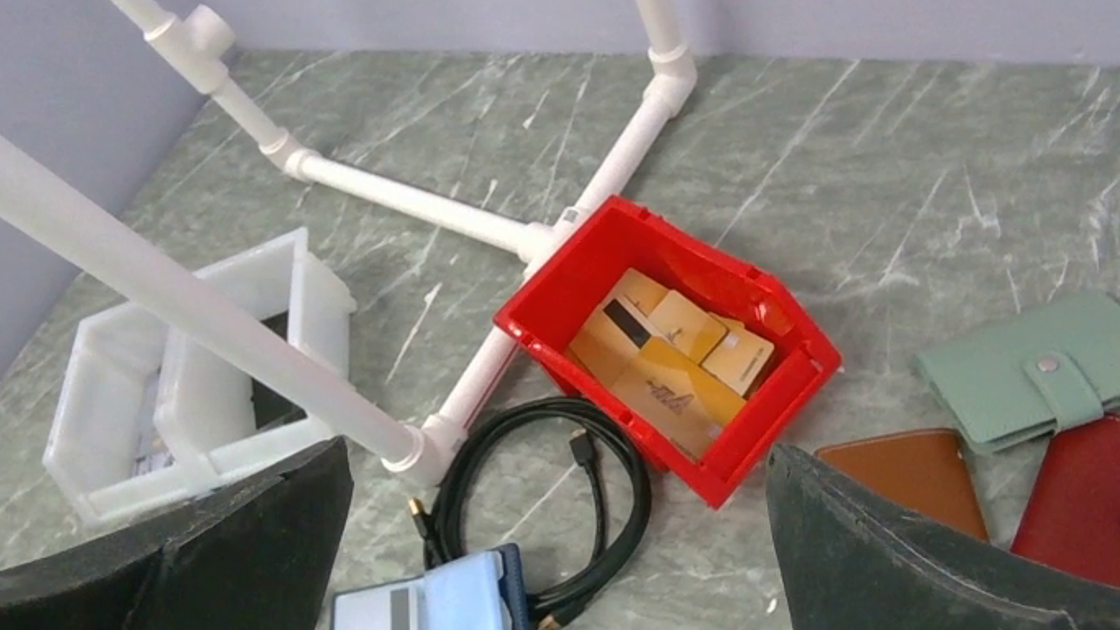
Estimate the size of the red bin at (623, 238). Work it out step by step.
Real size ≈ 18.3 cm
Edge pixels: (564, 244), (781, 429)
Size in the image = sqrt((781 - 564)^2 + (429 - 244)^2) = 285 px
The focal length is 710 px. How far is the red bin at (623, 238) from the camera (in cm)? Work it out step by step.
Depth = focal length * real size / size in the image = 710 * 18.3 / 285 = 45.6 cm
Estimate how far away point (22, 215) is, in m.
0.274
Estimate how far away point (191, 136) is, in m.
0.873
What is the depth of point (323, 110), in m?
0.796
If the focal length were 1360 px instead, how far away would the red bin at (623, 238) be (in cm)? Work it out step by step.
Depth = focal length * real size / size in the image = 1360 * 18.3 / 285 = 87.3 cm
